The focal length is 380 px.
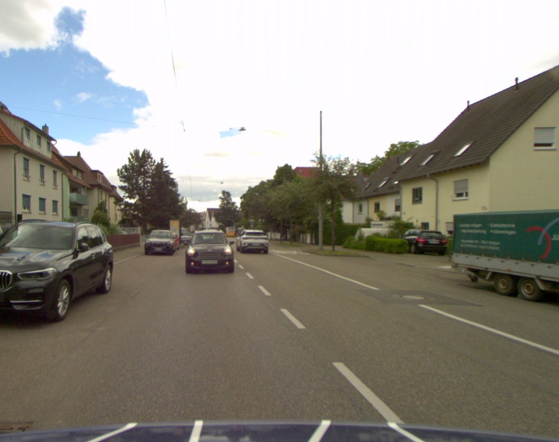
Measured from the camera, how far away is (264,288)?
11.0 m

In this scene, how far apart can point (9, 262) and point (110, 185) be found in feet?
220

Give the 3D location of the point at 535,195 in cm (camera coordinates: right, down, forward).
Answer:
(1413, -141, 2558)

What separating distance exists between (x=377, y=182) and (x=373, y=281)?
1576 inches

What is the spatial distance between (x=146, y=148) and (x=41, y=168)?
21470 mm

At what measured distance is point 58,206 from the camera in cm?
3296

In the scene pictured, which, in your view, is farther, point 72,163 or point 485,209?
point 72,163

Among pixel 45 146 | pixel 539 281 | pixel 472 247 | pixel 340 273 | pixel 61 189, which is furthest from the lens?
pixel 61 189

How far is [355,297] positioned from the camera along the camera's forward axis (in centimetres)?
994

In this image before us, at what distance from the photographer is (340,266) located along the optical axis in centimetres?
1894

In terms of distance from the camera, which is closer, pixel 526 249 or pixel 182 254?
pixel 526 249

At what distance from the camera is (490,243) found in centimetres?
1090

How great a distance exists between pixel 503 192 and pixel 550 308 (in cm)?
1693

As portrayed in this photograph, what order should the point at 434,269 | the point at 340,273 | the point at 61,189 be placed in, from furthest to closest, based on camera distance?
1. the point at 61,189
2. the point at 434,269
3. the point at 340,273

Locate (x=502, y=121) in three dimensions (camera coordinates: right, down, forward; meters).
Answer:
(13.63, -6.30, 28.10)

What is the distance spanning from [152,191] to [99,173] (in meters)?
13.1

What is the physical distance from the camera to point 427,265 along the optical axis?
19.7 meters

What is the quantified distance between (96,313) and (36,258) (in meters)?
1.71

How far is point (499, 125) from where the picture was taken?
28.0m

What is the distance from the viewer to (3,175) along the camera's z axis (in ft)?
75.8

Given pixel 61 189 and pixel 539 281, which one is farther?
pixel 61 189

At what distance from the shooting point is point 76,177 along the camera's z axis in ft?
139

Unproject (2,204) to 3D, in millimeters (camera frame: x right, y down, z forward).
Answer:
(-19618, -1185, 23062)
